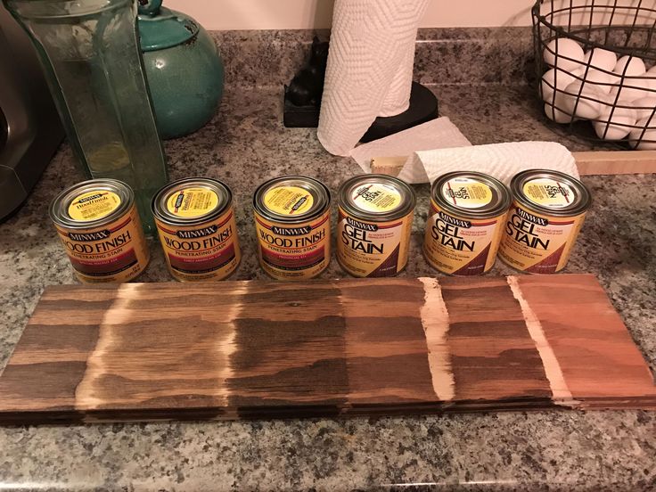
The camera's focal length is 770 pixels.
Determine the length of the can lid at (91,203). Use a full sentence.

The maximum extent of the can lid at (91,203) is roughly 72 mm.

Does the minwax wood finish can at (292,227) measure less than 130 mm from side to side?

yes

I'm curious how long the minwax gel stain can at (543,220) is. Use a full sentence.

A ruler laid along the minwax gel stain can at (543,220) would read about 89 mm.

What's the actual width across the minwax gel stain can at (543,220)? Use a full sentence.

Measured across, the minwax gel stain can at (543,220) comes to 60 mm.

